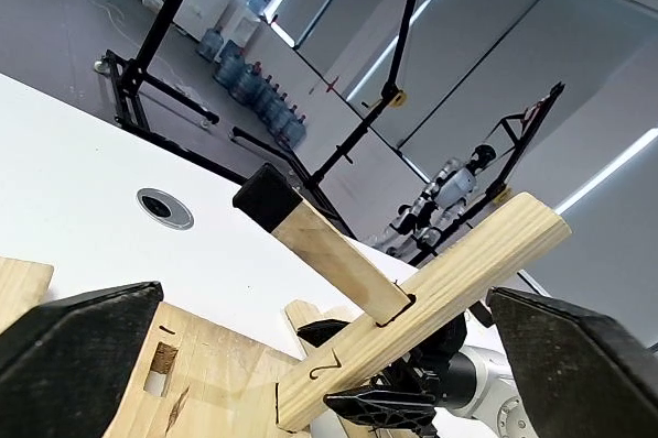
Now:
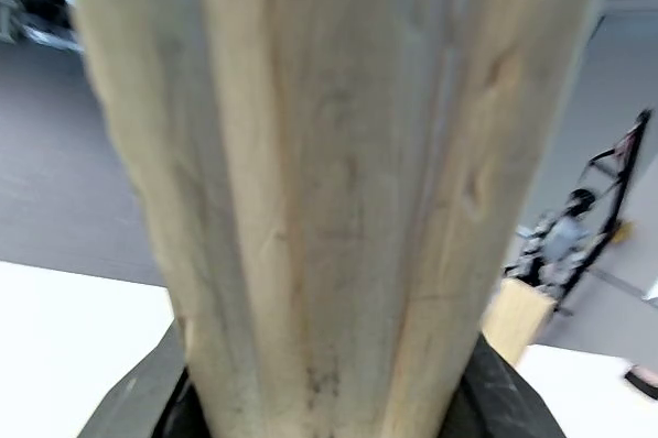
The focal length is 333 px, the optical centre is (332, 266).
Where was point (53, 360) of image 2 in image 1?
out of view
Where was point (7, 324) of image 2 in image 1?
out of view
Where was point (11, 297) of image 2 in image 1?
out of view
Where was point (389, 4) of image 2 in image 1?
out of view
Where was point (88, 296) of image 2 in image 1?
out of view
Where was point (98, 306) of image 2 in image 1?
out of view
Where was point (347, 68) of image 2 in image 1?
out of view
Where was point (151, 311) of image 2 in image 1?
out of view
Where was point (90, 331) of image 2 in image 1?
out of view
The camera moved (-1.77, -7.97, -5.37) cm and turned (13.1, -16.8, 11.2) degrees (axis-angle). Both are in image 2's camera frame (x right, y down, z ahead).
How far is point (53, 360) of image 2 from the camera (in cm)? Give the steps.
Same point in image 1: out of view, so can't triangulate
Depth by eye ≈ 30.0 cm
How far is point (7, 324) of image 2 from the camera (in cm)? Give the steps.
Same point in image 1: out of view, so can't triangulate
Depth by eye ≈ 30.9 cm
